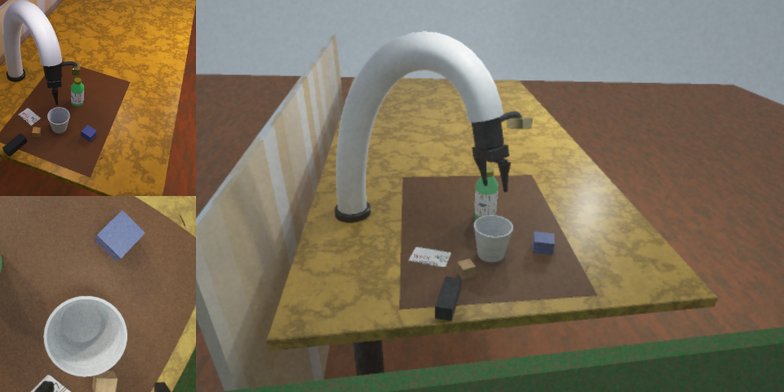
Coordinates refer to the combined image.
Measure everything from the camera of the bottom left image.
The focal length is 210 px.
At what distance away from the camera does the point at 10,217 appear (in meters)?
0.27

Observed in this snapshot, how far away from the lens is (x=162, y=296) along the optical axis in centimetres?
31.3

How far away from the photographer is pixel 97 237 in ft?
0.87

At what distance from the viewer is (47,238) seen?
0.28m

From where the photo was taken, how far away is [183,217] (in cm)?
30.9

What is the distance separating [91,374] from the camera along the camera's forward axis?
0.729ft

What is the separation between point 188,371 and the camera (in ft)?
2.38

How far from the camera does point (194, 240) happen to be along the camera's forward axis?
314 millimetres
